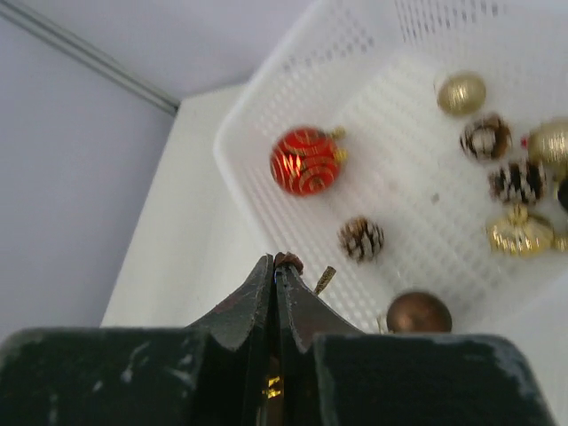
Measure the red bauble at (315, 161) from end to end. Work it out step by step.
Actual size ~ 7.7 cm
Opposite edges: (270, 161), (343, 161)
Size in the image = 343 - 270 = 73 px
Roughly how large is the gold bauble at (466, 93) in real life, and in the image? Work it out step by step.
Actual size ~ 4.0 cm
Opposite edges: (437, 93), (485, 93)
Size in the image = 485 - 437 = 48 px
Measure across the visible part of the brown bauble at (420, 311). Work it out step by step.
Actual size ~ 4.4 cm
Opposite edges: (387, 312), (448, 311)
Size in the image = sqrt((448 - 387)**2 + (312 - 311)**2) = 61 px
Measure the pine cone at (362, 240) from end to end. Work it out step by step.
Actual size ~ 3.9 cm
Opposite edges: (342, 228), (379, 251)
Size in the image = sqrt((379 - 342)**2 + (251 - 228)**2) = 44 px
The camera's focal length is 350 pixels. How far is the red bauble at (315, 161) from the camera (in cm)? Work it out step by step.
Depth = focal length * actual size / size in the image = 350 * 7.7 / 73 = 36.9 cm
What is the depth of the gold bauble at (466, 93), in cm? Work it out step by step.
Depth = focal length * actual size / size in the image = 350 * 4.0 / 48 = 29.2 cm
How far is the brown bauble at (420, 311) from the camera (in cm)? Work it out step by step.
Depth = focal length * actual size / size in the image = 350 * 4.4 / 61 = 25.2 cm
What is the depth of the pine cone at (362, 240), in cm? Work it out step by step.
Depth = focal length * actual size / size in the image = 350 * 3.9 / 44 = 31.0 cm
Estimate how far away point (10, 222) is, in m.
0.62
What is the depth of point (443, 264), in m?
0.30
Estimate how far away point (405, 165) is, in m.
0.35
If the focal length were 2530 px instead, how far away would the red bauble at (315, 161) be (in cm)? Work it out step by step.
Depth = focal length * actual size / size in the image = 2530 * 7.7 / 73 = 266.9 cm
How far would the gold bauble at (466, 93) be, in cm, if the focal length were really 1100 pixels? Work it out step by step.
Depth = focal length * actual size / size in the image = 1100 * 4.0 / 48 = 91.7 cm
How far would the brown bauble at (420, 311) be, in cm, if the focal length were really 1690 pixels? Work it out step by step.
Depth = focal length * actual size / size in the image = 1690 * 4.4 / 61 = 121.9 cm
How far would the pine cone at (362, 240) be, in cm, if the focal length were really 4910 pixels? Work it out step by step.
Depth = focal length * actual size / size in the image = 4910 * 3.9 / 44 = 435.2 cm
